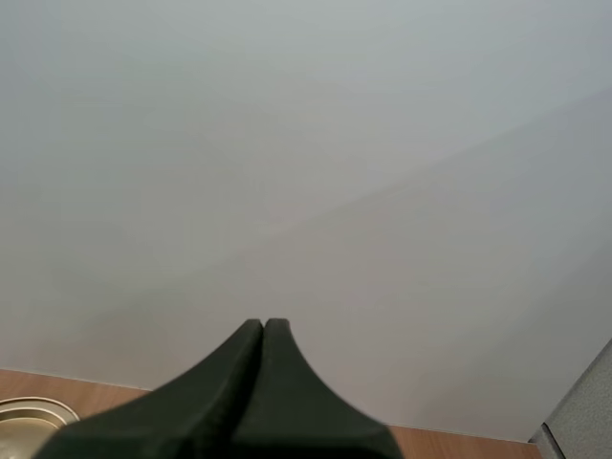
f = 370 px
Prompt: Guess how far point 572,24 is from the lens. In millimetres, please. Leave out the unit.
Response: 294

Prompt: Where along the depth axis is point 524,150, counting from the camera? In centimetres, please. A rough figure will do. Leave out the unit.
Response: 35

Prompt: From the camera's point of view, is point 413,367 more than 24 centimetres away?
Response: Yes

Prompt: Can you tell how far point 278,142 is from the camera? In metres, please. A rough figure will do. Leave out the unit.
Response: 0.35

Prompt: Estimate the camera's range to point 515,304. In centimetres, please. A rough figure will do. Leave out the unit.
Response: 44

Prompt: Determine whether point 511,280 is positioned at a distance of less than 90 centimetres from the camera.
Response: Yes

